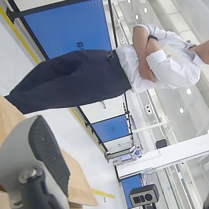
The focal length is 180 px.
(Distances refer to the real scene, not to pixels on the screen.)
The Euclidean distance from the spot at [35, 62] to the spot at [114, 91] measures 1.79 m.
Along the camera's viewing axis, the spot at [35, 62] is 2.59 m out.
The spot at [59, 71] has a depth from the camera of 1.24 m.
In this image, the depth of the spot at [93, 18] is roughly 2.35 m.
